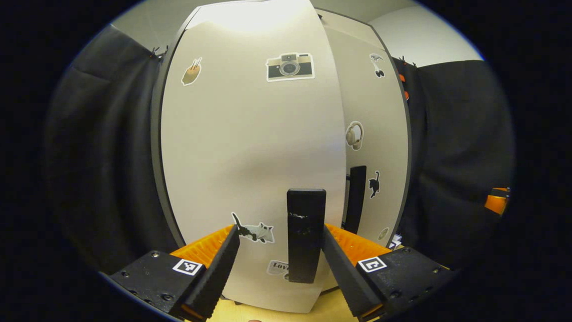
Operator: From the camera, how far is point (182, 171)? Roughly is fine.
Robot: 14cm.
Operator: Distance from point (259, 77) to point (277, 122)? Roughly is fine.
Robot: Around 5cm.
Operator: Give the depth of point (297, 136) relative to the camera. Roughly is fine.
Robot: That's 13cm.
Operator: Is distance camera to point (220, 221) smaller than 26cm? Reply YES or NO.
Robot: YES
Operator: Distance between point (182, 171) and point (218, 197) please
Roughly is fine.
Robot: 5cm
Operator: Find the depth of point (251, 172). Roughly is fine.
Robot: That's 13cm.
